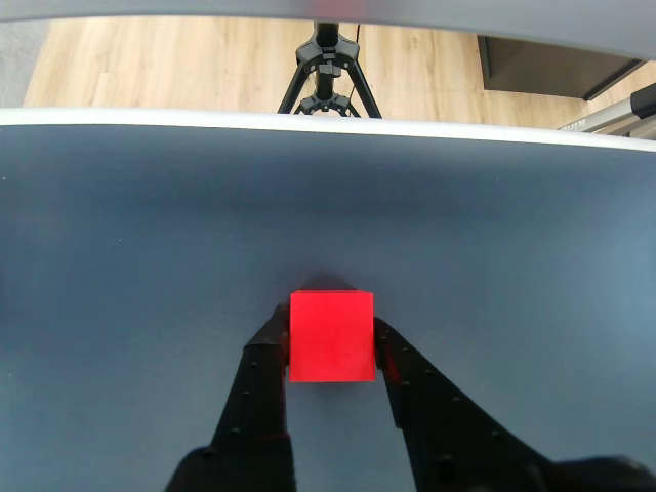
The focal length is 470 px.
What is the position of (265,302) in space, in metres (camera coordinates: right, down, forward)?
(-0.019, 0.026, 0.169)

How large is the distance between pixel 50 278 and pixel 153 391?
0.063m

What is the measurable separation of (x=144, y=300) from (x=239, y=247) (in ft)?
0.139

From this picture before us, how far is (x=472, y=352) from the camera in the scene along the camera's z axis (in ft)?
0.559

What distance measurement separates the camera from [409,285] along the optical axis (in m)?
0.173

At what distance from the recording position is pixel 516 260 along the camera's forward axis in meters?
0.178

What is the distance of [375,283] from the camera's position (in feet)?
0.566

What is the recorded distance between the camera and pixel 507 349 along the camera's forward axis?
17.1cm

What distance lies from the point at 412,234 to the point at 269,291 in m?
0.058

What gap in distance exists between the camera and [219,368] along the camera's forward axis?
16.3 cm

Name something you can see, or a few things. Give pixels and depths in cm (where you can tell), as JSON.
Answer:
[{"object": "dark blue-grey table", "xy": [155, 224], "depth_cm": 17.2}, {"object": "bright red cube", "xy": [330, 336]}]

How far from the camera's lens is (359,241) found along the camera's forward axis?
175 mm

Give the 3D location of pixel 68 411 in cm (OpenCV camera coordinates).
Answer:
(-10.1, 7.2, 15.5)

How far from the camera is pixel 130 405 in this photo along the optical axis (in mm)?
158
